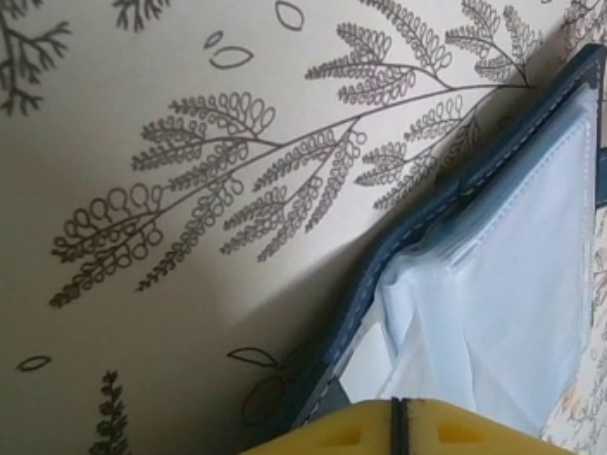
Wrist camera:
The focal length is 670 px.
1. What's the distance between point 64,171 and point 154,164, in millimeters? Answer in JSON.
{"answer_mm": 10}
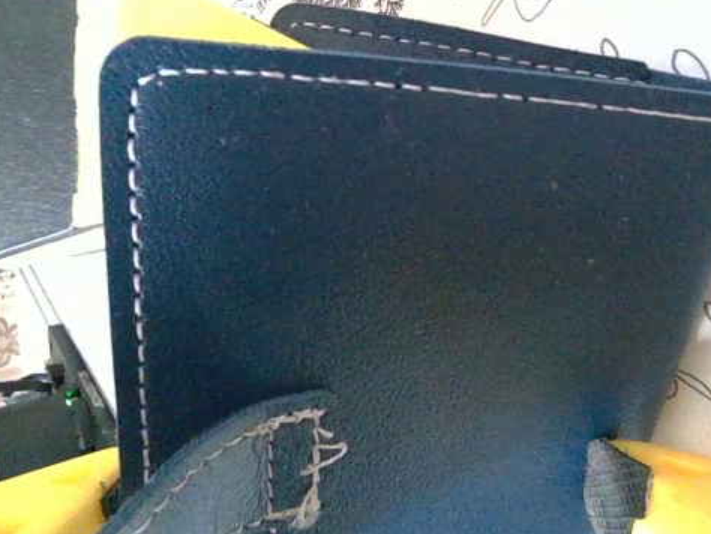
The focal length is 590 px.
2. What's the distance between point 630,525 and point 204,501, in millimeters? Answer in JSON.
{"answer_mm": 58}
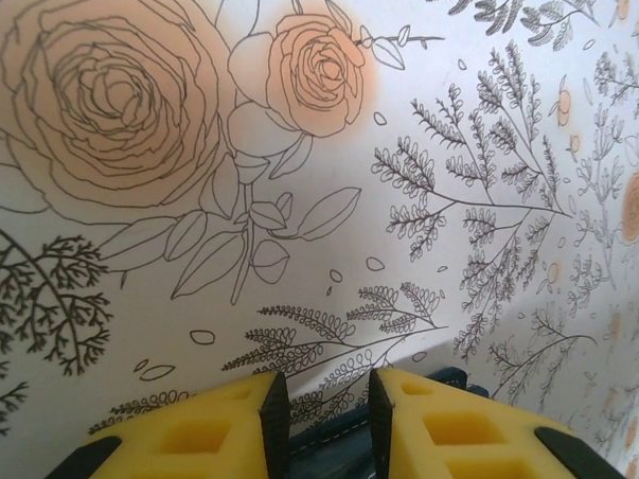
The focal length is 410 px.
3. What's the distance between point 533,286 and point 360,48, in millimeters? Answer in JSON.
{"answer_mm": 121}
